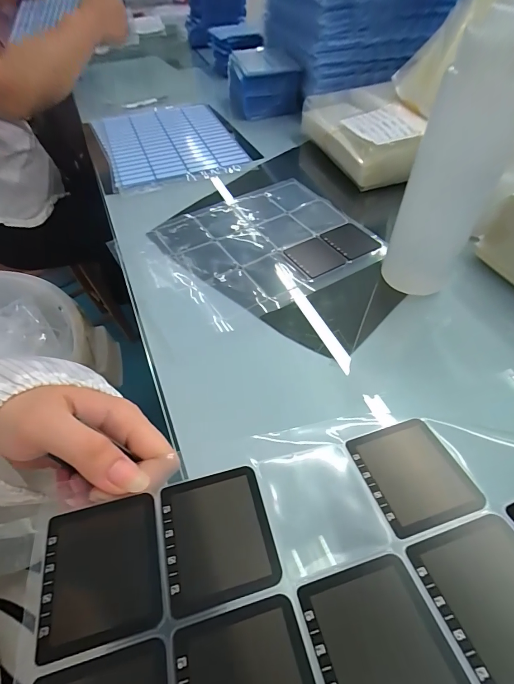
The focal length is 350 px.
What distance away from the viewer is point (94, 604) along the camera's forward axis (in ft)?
0.496

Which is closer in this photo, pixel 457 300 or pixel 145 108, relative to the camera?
pixel 457 300

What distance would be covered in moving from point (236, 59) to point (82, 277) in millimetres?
823

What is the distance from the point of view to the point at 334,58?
1.772 ft

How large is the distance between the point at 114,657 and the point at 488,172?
1.225 ft

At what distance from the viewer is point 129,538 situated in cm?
16.9

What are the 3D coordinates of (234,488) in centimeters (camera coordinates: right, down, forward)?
(-1.2, 7.6, 18.3)

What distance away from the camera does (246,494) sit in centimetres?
18.1

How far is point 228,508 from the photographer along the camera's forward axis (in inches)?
6.95

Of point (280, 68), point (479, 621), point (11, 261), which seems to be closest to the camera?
point (479, 621)

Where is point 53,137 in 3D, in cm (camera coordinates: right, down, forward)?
(-61.6, -61.9, 106.1)

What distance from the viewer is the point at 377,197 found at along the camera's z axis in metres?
0.486

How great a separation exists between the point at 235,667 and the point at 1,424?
0.505ft

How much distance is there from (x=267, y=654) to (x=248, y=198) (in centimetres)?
46.5

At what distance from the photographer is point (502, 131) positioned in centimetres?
24.9

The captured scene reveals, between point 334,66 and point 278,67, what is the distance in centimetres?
9.3

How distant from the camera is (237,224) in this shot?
16.97 inches

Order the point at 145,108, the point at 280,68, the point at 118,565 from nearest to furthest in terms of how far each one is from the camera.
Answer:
the point at 118,565, the point at 280,68, the point at 145,108

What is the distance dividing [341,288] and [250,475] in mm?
235

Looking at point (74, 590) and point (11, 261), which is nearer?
point (74, 590)

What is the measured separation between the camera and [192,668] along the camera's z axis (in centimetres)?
13.5

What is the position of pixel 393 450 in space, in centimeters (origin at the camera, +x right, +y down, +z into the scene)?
(7.8, 6.2, 19.9)
